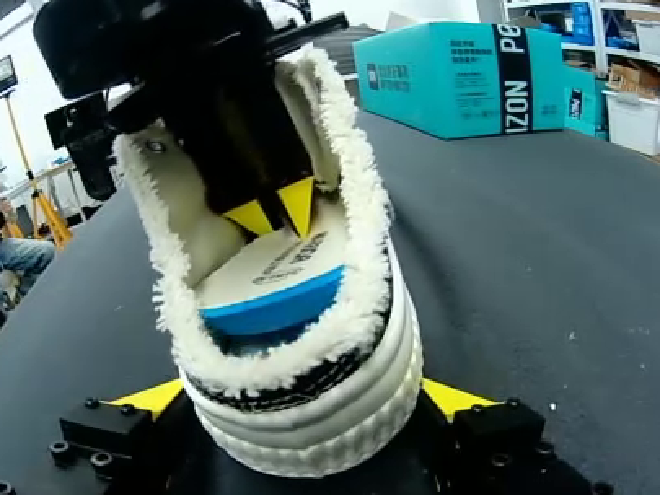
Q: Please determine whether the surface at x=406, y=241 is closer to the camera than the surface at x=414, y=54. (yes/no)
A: yes
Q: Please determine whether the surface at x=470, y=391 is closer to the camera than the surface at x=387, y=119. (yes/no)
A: yes
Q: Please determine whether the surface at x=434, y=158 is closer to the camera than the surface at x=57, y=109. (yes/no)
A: yes
